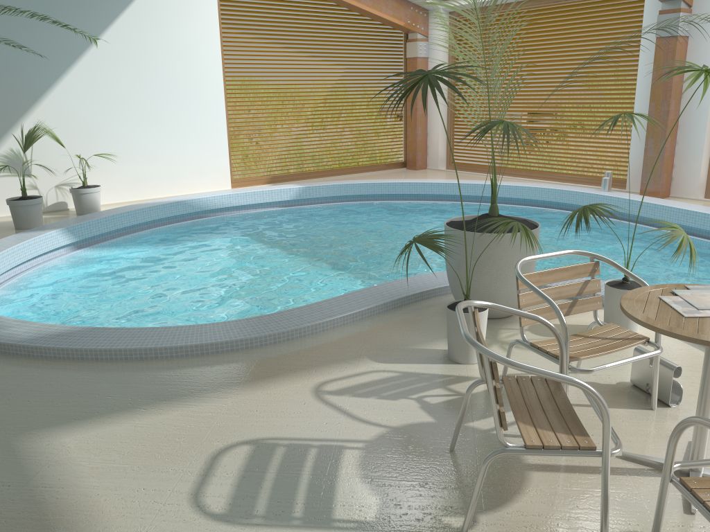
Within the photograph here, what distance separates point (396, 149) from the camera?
1759cm

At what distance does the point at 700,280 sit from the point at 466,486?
179 inches

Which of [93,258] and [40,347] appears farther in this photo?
[93,258]

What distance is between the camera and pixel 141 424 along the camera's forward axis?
9.91ft

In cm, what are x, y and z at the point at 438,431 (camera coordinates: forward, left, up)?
(291, -40, -78)

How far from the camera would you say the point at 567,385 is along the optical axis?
9.04 feet

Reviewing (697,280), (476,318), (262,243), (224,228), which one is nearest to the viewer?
(476,318)

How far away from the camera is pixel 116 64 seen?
8.89m

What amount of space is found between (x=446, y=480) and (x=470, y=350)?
115 cm

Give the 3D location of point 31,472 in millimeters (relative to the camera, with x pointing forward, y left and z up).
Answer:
(2652, 1395, -893)

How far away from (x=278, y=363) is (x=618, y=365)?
189 centimetres

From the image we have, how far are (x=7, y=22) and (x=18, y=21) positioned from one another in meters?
0.12

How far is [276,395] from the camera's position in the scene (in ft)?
10.8

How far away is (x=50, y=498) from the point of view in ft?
8.13

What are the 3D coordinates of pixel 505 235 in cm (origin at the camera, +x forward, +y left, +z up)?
(402, -99, 20)

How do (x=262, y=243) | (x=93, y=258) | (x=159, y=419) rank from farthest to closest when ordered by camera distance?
1. (x=262, y=243)
2. (x=93, y=258)
3. (x=159, y=419)

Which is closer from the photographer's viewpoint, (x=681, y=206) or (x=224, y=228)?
(x=681, y=206)

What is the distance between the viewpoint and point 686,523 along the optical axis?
2.26m

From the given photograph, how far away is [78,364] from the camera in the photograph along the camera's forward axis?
3719 millimetres

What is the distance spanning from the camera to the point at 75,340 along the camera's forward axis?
3.88m

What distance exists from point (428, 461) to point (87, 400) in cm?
185

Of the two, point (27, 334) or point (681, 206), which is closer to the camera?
point (27, 334)

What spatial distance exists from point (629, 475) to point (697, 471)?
0.88ft
